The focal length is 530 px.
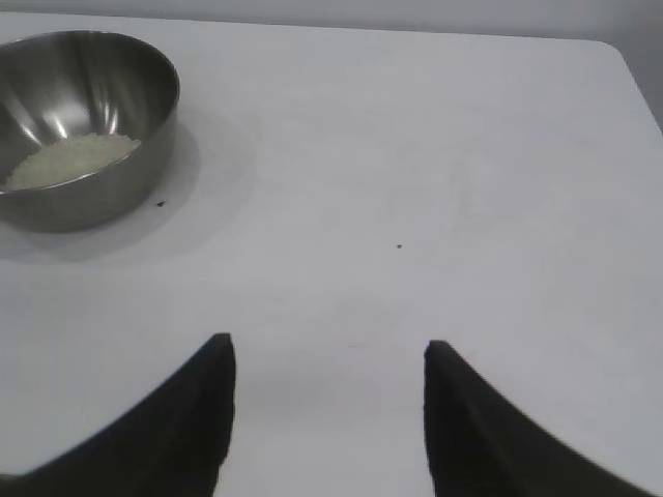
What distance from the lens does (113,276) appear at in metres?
0.38

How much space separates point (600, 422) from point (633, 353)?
0.06 metres

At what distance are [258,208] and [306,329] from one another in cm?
11.5

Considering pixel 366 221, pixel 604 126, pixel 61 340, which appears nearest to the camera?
pixel 61 340

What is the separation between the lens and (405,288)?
1.234 feet

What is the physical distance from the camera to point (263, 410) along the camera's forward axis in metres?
0.32

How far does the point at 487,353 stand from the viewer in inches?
13.64

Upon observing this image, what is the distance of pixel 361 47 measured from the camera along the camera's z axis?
1.865ft

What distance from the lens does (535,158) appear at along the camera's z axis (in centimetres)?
45.8

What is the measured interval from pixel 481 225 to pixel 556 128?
14.3 cm

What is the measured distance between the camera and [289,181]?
0.44 m

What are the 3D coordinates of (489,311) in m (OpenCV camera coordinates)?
(0.106, 0.051, 0.366)

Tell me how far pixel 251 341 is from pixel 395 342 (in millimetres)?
95

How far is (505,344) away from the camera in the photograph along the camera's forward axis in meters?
0.35

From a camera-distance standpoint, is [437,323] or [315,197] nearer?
[437,323]

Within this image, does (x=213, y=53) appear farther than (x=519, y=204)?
Yes

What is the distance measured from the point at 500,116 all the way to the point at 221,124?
0.845ft

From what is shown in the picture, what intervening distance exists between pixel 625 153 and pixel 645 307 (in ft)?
0.51

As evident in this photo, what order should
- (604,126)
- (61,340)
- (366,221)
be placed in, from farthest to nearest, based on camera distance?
(604,126)
(366,221)
(61,340)

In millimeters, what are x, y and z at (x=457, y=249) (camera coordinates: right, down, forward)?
(92, 9, 397)

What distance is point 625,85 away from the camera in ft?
1.74

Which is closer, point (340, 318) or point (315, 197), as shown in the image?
point (340, 318)

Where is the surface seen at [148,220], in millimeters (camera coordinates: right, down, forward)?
(-144, -13, 414)
